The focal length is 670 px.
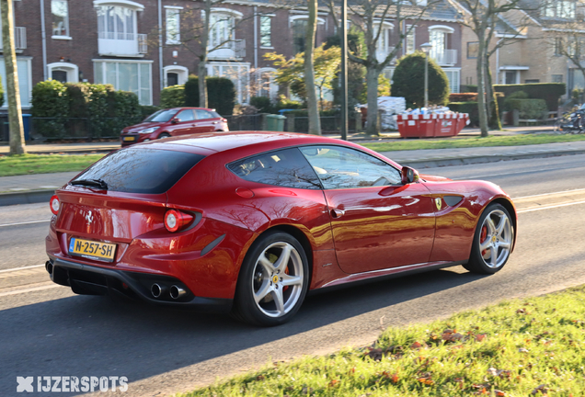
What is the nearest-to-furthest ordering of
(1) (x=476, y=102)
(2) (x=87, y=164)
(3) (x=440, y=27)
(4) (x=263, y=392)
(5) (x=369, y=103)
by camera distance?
(4) (x=263, y=392) → (2) (x=87, y=164) → (5) (x=369, y=103) → (1) (x=476, y=102) → (3) (x=440, y=27)

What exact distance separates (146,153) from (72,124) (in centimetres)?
2530

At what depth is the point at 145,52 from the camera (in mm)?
40562

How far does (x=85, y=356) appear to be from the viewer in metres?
4.30

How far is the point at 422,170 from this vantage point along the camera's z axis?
18.1 meters

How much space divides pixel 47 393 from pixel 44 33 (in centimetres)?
3636

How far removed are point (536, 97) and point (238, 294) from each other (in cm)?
5214

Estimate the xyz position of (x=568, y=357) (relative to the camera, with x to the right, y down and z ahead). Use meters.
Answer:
(1.64, 0.95, 3.98)

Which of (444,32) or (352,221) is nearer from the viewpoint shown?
(352,221)

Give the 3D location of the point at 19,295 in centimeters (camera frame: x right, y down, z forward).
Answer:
(-235, 84, 579)

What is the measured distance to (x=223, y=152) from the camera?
4957 millimetres

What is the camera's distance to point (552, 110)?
174ft

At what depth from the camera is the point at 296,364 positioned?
157 inches

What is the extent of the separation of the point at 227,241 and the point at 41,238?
494 cm

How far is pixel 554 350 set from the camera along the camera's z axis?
4113 millimetres

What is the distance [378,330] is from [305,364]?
1072mm

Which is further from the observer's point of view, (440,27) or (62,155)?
(440,27)

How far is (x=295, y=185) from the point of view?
5141 mm

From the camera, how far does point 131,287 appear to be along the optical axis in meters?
4.48

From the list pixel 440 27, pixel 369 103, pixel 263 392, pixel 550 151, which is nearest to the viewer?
pixel 263 392

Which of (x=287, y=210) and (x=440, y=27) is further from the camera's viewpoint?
(x=440, y=27)

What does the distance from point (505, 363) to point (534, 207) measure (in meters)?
7.68

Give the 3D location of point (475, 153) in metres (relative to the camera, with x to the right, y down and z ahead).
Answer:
(6.05, -1.51, 22.28)
